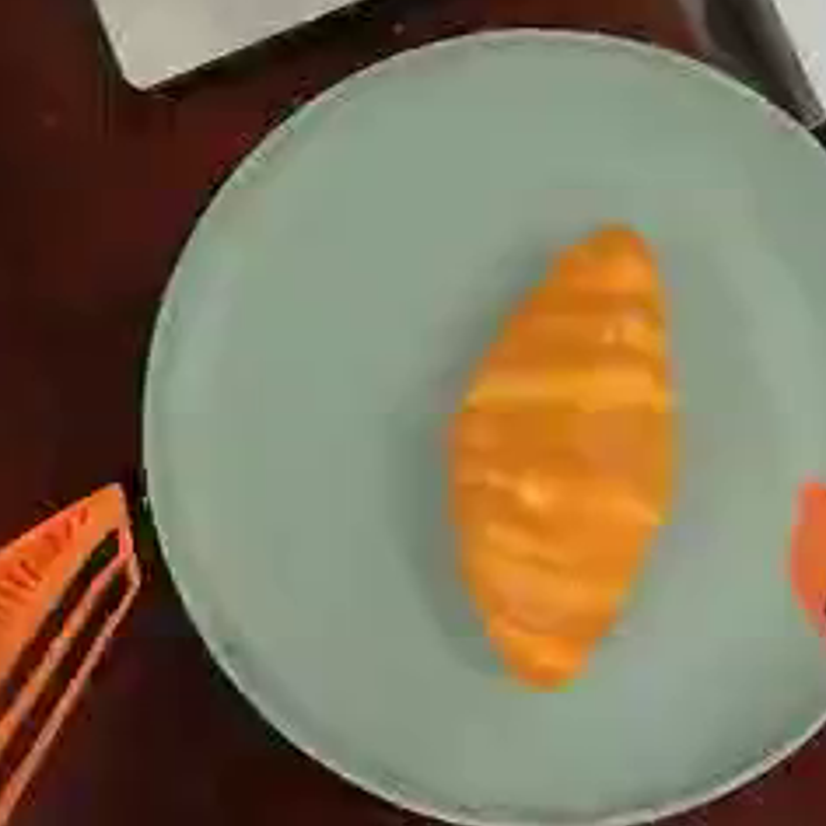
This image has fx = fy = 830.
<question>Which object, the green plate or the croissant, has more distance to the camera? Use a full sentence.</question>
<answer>Comparing the green plate with the croissant, the object at greater depth is the green plate.</answer>
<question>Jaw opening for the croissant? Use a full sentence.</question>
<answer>The physical width of the croissant comes out to 6.6 cm.</answer>
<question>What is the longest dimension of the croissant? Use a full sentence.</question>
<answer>The object referred to as the croissant is roughly 13.1 cm long.</answer>
